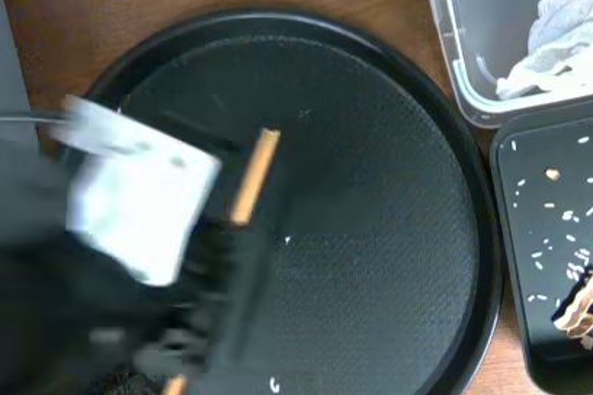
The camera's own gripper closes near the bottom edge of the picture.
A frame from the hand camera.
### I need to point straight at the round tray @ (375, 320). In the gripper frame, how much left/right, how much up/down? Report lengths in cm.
It's 0.8 cm to the right and 15.2 cm down.

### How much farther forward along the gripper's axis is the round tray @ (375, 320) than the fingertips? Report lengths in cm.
About 22.3 cm, forward only.

